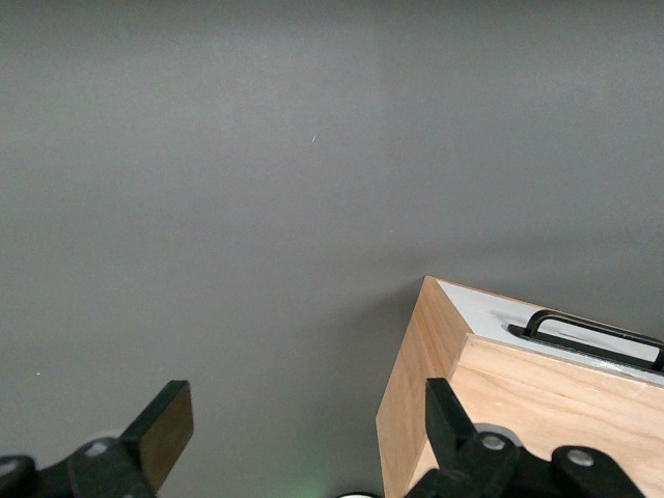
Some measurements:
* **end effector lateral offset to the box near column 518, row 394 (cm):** right by 19.7
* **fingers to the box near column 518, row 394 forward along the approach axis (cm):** 23.6
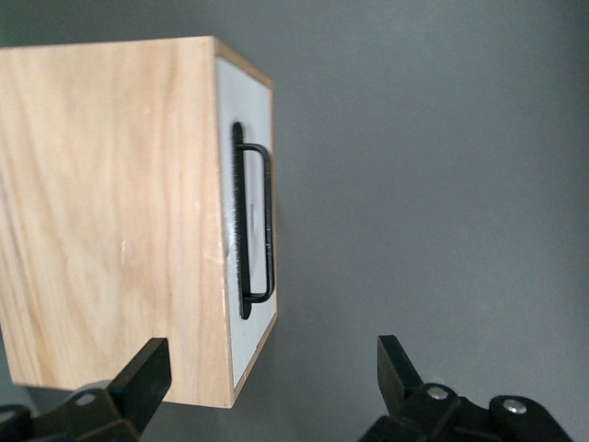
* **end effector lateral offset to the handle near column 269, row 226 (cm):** left by 1.9
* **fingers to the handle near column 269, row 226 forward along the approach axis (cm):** 20.9
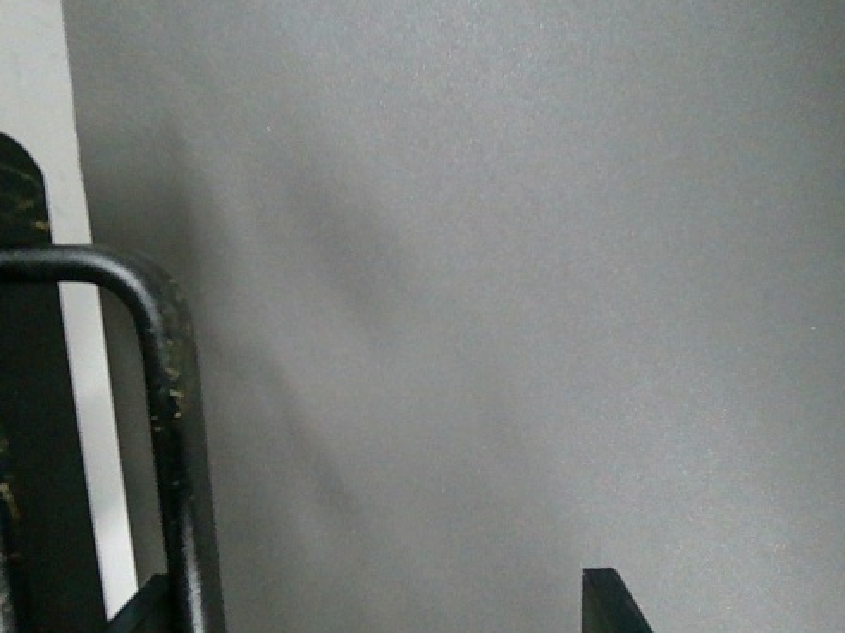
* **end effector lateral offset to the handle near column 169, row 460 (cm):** left by 4.1
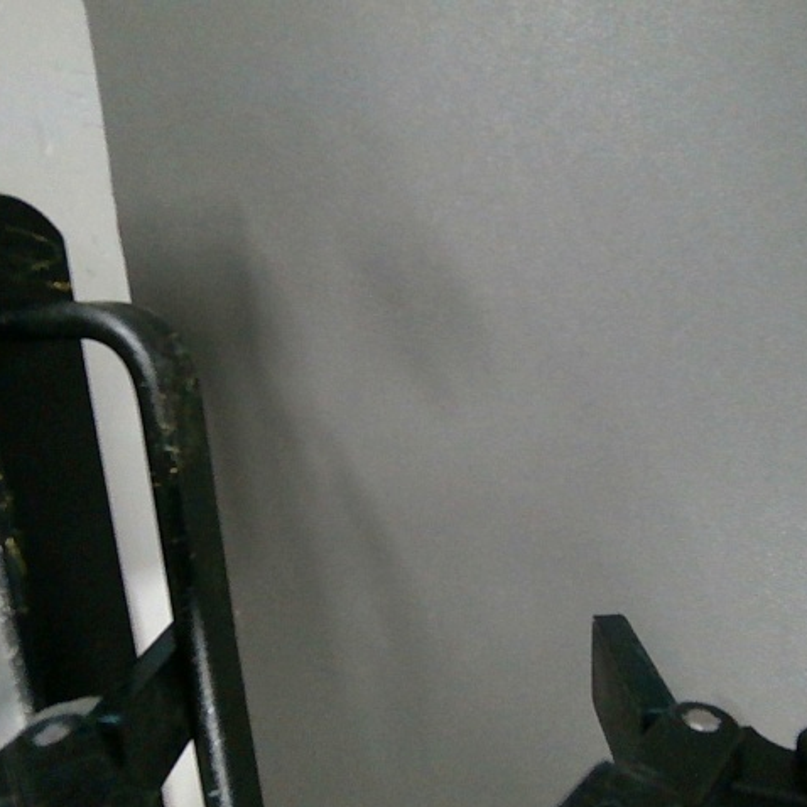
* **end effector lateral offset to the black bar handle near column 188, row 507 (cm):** left by 3.9
